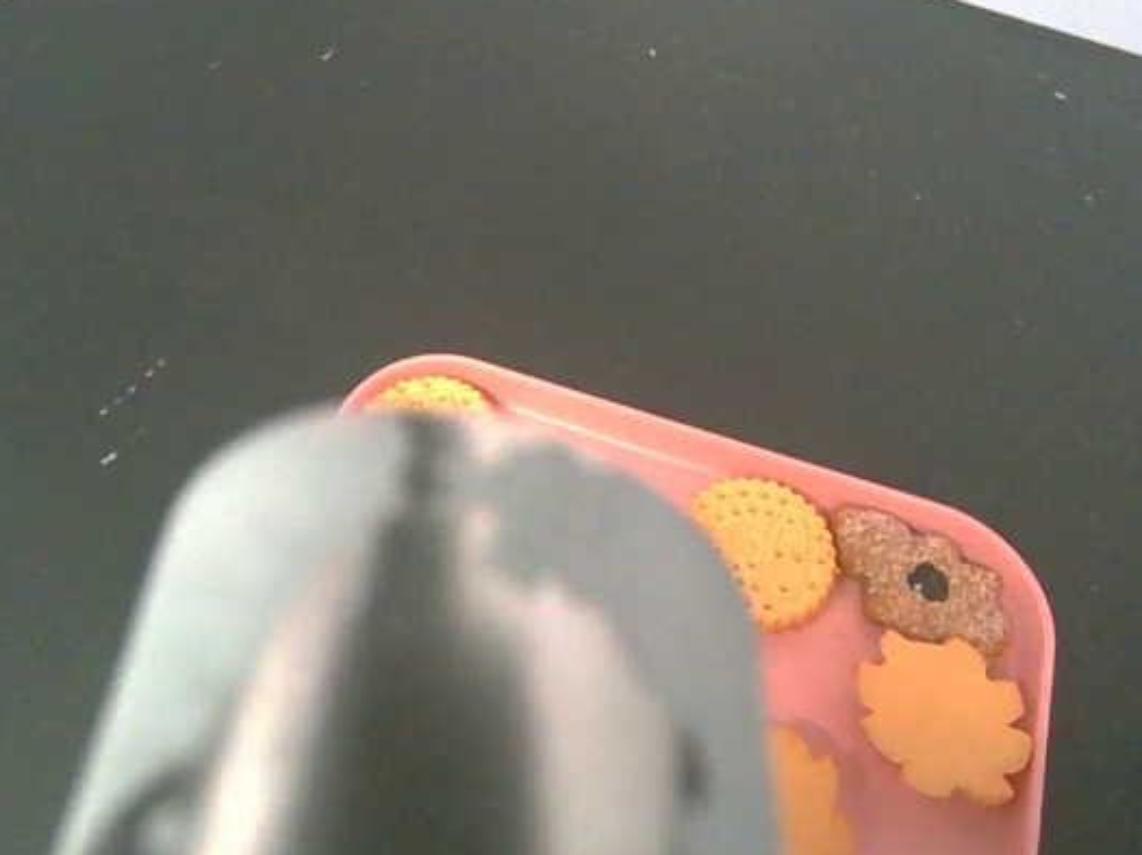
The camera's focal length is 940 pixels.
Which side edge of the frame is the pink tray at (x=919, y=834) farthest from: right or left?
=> left
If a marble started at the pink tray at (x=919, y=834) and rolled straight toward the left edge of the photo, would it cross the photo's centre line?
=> yes
